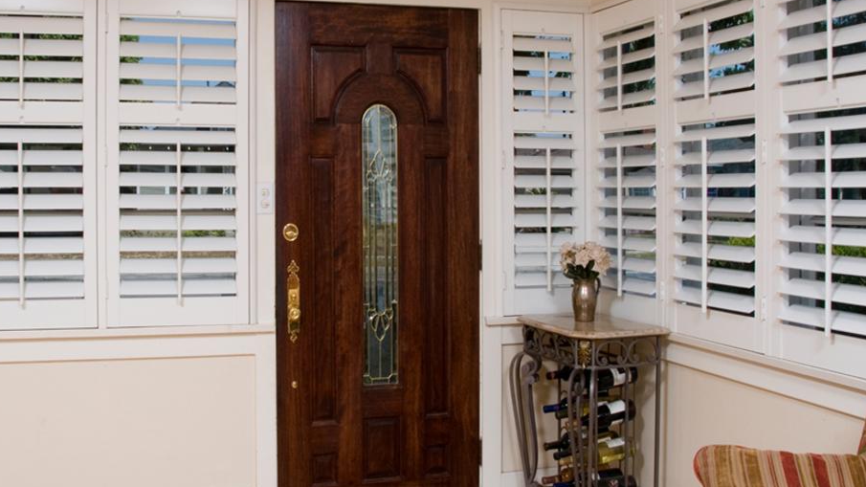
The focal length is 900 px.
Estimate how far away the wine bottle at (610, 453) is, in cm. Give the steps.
Edges: (611, 436), (611, 469)
Actual size ≈ 12.7 cm
Apparent size = 469 − 436 = 33 px
Depth = focal length × actual size ÷ apparent size = 900 × 12.7 ÷ 33 = 346.4 cm
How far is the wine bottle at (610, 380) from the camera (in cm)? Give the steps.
Edges: (584, 383), (637, 380)
Actual size ≈ 20.8 cm
Apparent size = √((637 − 584)² + (383 − 380)²) = 53 px
Depth = focal length × actual size ÷ apparent size = 900 × 20.8 ÷ 53 = 353.2 cm
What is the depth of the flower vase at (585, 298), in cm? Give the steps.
Edges: (585, 278), (585, 323)
Actual size ≈ 18.1 cm
Apparent size = 323 − 278 = 45 px
Depth = focal length × actual size ÷ apparent size = 900 × 18.1 ÷ 45 = 362.0 cm
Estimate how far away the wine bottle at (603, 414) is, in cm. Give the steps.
Edges: (558, 421), (634, 411)
Actual size ≈ 29.9 cm
Apparent size = √((634 − 558)² + (421 − 411)²) = 77 px
Depth = focal length × actual size ÷ apparent size = 900 × 29.9 ÷ 77 = 349.5 cm
